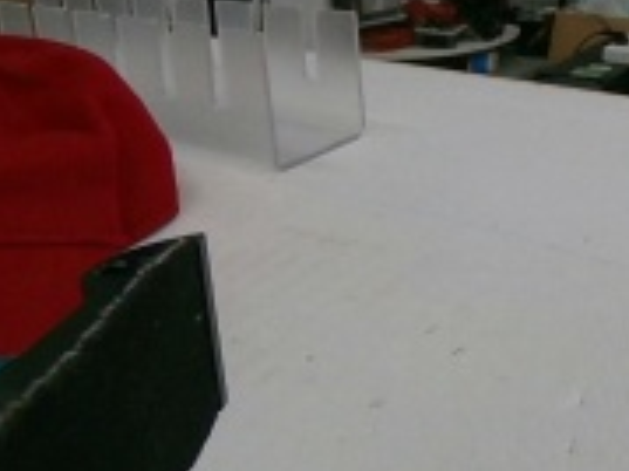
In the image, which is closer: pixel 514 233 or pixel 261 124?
pixel 514 233

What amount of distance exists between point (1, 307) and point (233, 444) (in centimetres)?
11.2

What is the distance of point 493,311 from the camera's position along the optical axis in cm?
24.4

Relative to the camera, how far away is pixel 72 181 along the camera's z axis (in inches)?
12.61

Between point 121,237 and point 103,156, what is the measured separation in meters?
0.032

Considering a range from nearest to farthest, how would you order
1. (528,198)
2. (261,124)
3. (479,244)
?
1. (479,244)
2. (528,198)
3. (261,124)

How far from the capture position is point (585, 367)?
0.210m

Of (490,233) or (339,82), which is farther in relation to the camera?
(339,82)

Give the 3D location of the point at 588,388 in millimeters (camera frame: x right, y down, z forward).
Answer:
(75, 43, 201)

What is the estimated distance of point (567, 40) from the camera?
8.355 ft

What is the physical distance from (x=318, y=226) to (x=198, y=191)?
77mm

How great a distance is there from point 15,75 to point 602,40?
1.730m

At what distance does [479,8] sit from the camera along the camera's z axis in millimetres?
3265

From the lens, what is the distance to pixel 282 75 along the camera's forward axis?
0.398 m

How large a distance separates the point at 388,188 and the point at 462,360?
0.465 feet

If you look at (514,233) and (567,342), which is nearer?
(567,342)

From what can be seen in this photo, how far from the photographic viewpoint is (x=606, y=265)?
26.1 centimetres

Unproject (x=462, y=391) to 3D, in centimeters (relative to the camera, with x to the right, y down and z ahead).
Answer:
(4.1, 4.4, 20.9)

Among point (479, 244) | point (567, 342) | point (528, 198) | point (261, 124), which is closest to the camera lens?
point (567, 342)

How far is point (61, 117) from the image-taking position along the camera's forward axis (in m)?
0.335

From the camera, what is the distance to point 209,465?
19.8cm

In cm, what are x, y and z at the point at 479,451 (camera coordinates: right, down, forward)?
(4.1, 5.4, 18.6)

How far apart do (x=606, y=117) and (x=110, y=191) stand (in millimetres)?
262
